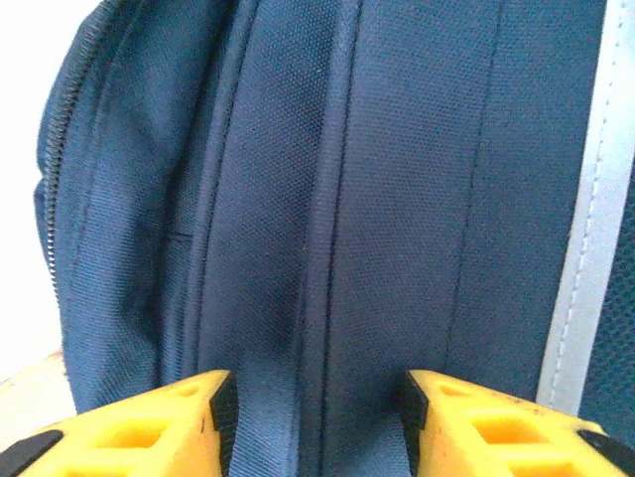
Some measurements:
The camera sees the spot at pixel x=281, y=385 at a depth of ten centimetres.
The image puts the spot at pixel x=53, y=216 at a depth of ten centimetres.
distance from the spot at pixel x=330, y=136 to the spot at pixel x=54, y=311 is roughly nineteen centimetres
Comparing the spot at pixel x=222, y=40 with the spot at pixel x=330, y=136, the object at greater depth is the spot at pixel x=222, y=40.
